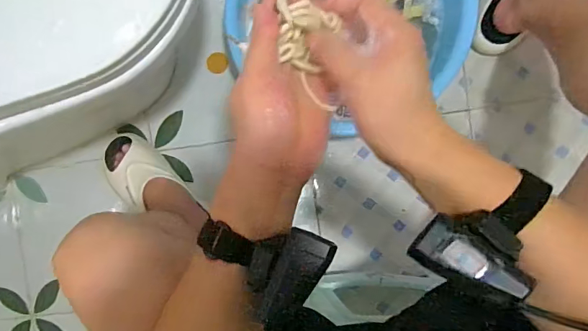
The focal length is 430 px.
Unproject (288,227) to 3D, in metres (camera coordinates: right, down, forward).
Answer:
(-0.007, 0.046, 0.317)

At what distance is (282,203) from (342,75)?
102 mm

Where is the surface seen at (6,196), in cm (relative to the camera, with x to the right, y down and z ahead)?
(-58.1, 6.2, 78.5)

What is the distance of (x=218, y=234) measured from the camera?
31.8 centimetres

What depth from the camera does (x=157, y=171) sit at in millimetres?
797

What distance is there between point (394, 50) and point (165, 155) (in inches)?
23.39

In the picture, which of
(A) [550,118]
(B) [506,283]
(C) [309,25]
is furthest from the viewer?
(A) [550,118]

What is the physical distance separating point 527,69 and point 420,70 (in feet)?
1.826

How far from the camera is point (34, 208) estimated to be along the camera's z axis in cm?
80.8

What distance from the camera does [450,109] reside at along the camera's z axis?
33.34 inches

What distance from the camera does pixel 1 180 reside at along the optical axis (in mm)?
772

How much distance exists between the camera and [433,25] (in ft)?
2.528

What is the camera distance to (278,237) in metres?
0.314

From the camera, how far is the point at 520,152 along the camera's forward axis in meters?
0.808

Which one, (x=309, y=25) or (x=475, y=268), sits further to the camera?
(x=309, y=25)

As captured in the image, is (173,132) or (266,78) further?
(173,132)

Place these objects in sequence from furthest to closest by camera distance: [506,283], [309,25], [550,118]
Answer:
[550,118] > [309,25] > [506,283]

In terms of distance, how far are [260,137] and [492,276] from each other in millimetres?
175

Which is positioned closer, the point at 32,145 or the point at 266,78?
the point at 266,78

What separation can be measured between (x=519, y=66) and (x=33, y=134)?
87.5 cm

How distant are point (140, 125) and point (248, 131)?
0.588 meters

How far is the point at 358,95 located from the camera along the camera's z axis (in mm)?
322

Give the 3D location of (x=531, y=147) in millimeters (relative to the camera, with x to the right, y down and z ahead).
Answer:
(385, -25, 794)
